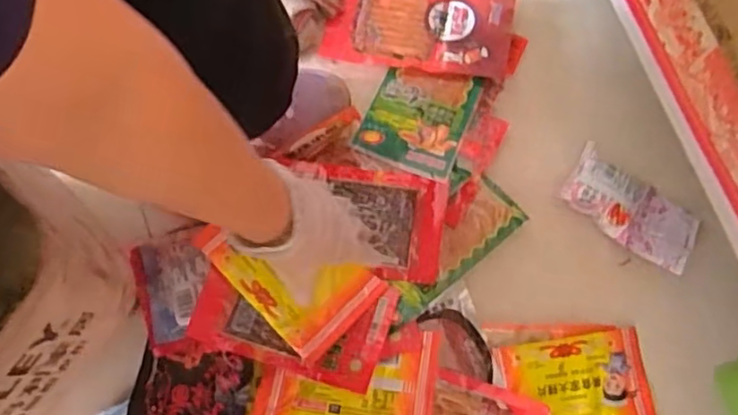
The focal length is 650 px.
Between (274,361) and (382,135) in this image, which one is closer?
(274,361)

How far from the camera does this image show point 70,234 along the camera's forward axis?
0.47 metres

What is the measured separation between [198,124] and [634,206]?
483mm

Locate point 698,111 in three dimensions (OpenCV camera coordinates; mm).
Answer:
(260, -76, 510)

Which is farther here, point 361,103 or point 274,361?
point 361,103

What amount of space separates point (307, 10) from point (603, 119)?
1.101 feet

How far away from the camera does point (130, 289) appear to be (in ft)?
1.80

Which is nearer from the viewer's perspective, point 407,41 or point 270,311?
point 270,311

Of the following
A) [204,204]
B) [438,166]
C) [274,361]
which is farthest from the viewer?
[438,166]

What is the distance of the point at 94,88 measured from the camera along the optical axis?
0.25 meters

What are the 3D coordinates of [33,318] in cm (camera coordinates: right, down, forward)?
(-21.1, 7.0, 40.7)

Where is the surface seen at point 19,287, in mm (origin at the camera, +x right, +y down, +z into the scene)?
(-217, 50, 401)

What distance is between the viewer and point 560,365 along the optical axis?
623 mm

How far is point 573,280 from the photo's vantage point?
0.65 meters

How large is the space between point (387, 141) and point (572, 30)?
258 mm

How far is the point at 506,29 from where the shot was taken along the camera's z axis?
683mm

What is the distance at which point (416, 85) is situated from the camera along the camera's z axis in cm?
67.9

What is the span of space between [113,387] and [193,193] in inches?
14.79

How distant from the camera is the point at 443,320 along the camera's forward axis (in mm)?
636

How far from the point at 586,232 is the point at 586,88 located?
0.532ft

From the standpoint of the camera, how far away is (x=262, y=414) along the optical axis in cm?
59.2

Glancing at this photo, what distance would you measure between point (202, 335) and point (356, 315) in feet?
0.47

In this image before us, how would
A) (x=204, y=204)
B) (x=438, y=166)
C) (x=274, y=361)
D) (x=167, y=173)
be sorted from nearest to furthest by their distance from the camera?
1. (x=167, y=173)
2. (x=204, y=204)
3. (x=274, y=361)
4. (x=438, y=166)
